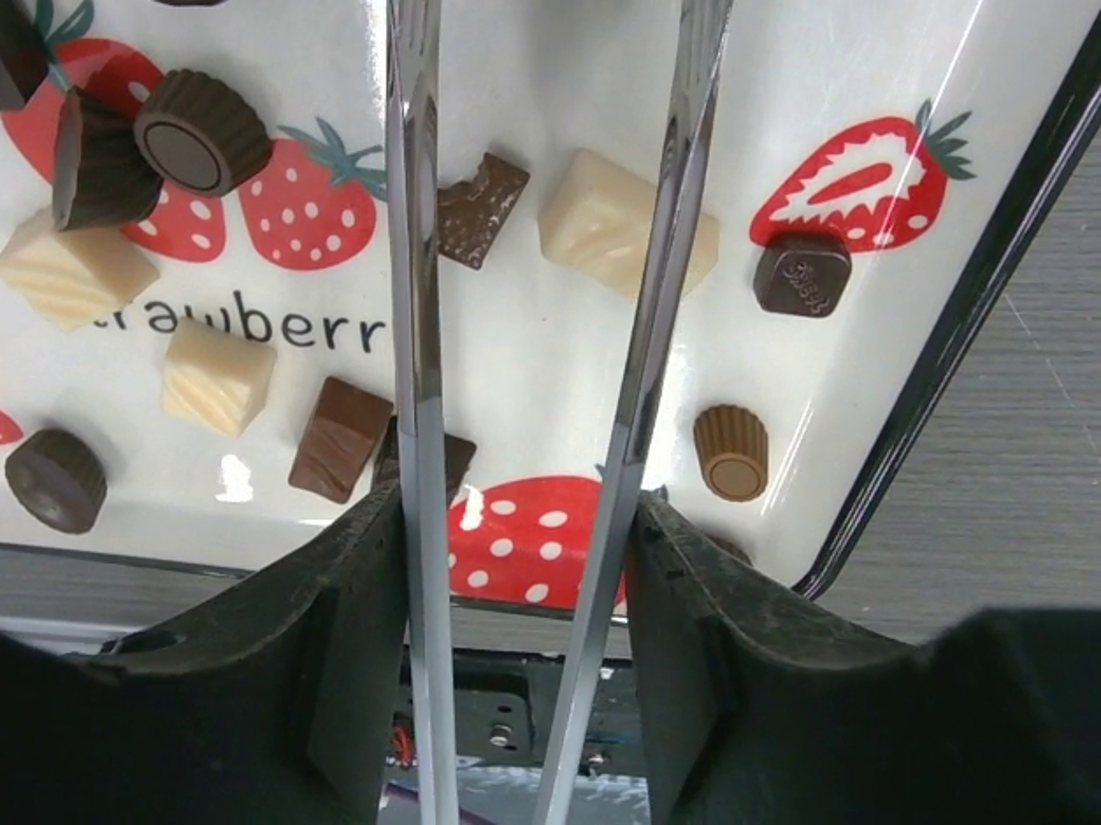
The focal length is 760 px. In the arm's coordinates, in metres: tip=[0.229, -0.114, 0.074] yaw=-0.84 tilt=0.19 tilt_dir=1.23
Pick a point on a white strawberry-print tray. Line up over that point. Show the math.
White strawberry-print tray: pixel (891, 79)
Going straight down, the gripper lands at: (537, 327)
Gap right in the picture ≈ 0.067 m
Gap up in the picture ≈ 0.065 m
Picture right, in the arm's axes = (cos(yaw), sin(yaw)) = (cos(-0.84), sin(-0.84)) = (0.667, -0.745)
Picture up, in the arm's axes = (-sin(yaw), cos(yaw)) = (0.745, 0.667)
Move = gap right × picture right + gap up × picture up = 0.067 × (0.667, -0.745) + 0.065 × (0.745, 0.667) = (0.093, -0.007) m
New position = tip + move = (0.229, -0.114) + (0.093, -0.007) = (0.322, -0.121) m
Length of the move = √(0.093² + (-0.007)²) = 0.093 m
Lined up before the move (within 0.02 m)? 0.093 ≥ 0.02, so no
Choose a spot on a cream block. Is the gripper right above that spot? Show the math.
Cream block: pixel (79, 272)
Going straight down, the gripper lands at: (537, 327)
Gap right in the picture ≈ -0.108 m
Gap up in the picture ≈ 0.019 m
Picture right, in the arm's axes = (cos(yaw), sin(yaw)) = (cos(-0.84), sin(-0.84)) = (0.667, -0.745)
Picture up, in the arm's axes = (-sin(yaw), cos(yaw)) = (0.745, 0.667)
Move = gap right × picture right + gap up × picture up = -0.108 × (0.667, -0.745) + 0.019 × (0.745, 0.667) = (-0.058, 0.093) m
New position = tip + move = (0.229, -0.114) + (-0.058, 0.093) = (0.171, -0.021) m
Length of the move = √((-0.058)² + 0.093²) = 0.110 m
Lined up (within 0.02 m)? 0.110 ≥ 0.02, so no
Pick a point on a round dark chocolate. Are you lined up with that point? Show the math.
Round dark chocolate: pixel (53, 469)
Going straight down, the gripper lands at: (537, 327)
Gap right in the picture ≈ -0.149 m
Gap up in the picture ≈ -0.055 m
Picture right, in the arm's axes = (cos(yaw), sin(yaw)) = (cos(-0.84), sin(-0.84)) = (0.667, -0.745)
Picture up, in the arm's axes = (-sin(yaw), cos(yaw)) = (0.745, 0.667)
Move = gap right × picture right + gap up × picture up = -0.149 × (0.667, -0.745) + (-0.055) × (0.745, 0.667) = (-0.140, 0.074) m
New position = tip + move = (0.229, -0.114) + (-0.140, 0.074) = (0.089, -0.040) m
Length of the move = √((-0.140)² + 0.074²) = 0.158 m
Lined up (within 0.02 m)? 0.158 ≥ 0.02, so no
